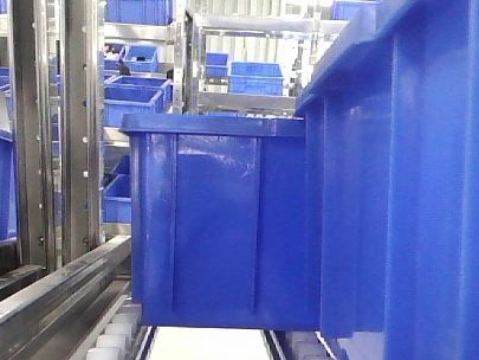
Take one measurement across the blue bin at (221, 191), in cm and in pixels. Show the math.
Real size ~ 17.4 cm
Endpoints: (221, 117), (221, 326)
Size in pixels = 326 - 117 = 209 px
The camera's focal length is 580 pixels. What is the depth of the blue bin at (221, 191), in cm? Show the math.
Distance from the camera = focal length * real size / size in pixels = 580 * 17.4 / 209 = 48.3 cm
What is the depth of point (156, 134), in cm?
46.4
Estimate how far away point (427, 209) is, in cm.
21.7
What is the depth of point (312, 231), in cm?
48.6
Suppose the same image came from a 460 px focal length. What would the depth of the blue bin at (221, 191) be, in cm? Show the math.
Distance from the camera = focal length * real size / size in pixels = 460 * 17.4 / 209 = 38.3 cm
